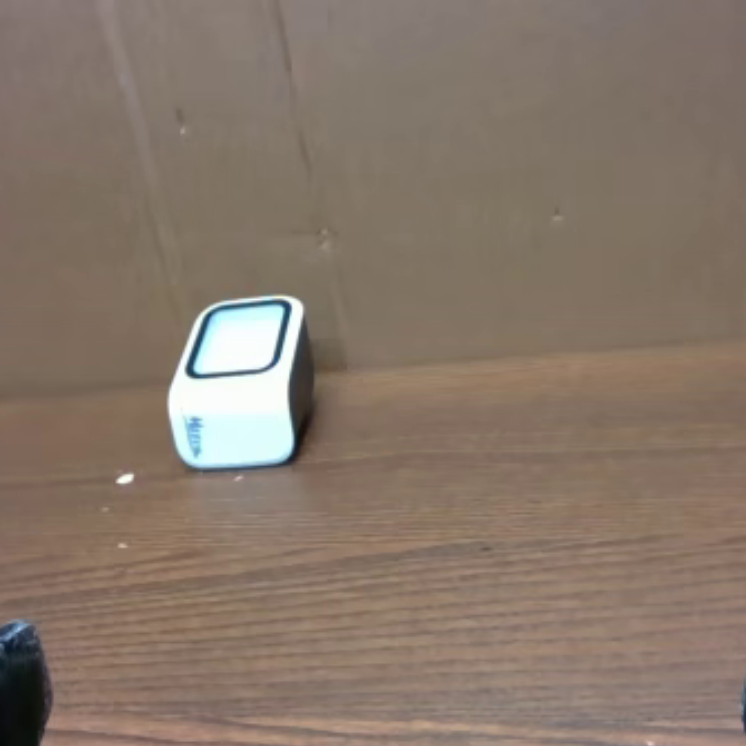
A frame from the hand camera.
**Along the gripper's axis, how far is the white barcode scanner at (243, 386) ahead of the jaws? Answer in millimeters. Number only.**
387

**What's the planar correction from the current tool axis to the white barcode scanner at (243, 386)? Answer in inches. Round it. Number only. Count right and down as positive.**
(-4, 5)

